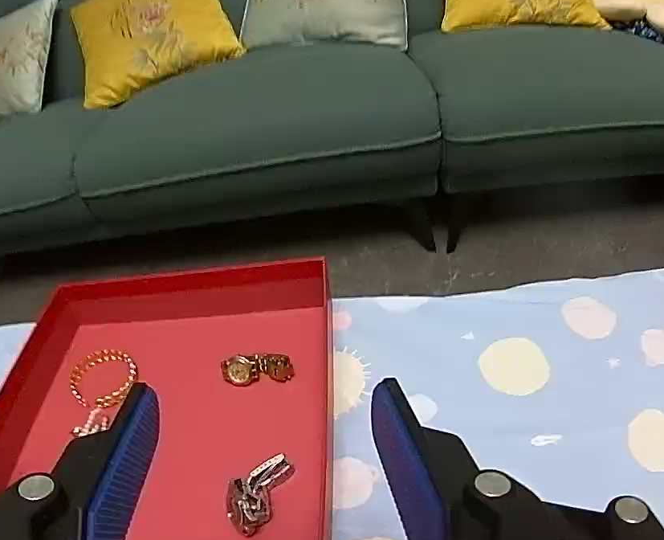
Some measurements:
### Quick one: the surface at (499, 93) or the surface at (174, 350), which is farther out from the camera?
The surface at (499, 93).

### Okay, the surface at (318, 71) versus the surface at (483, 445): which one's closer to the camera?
The surface at (483, 445).

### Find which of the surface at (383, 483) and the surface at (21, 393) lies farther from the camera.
The surface at (21, 393).

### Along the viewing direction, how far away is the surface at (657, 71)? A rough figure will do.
About 789 mm.

